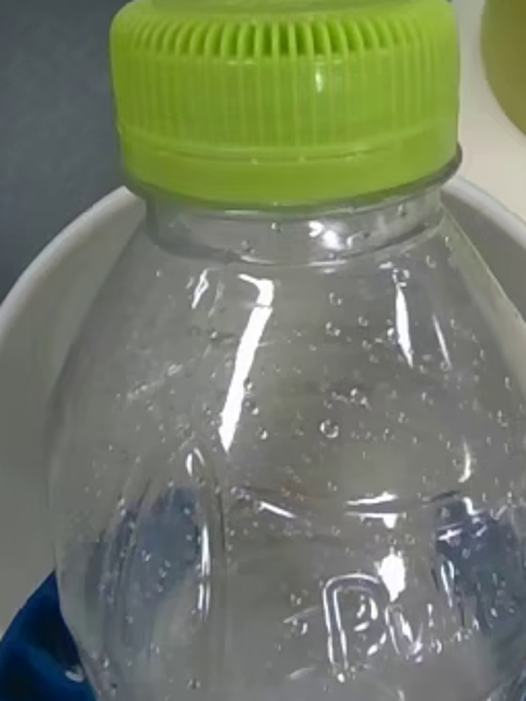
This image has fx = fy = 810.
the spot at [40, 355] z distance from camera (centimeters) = 27.0
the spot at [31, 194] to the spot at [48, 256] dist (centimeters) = 27.3
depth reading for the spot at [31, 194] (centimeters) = 49.8
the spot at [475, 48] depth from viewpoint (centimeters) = 47.5
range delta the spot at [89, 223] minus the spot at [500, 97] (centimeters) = -22.2
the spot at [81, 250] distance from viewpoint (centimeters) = 25.0
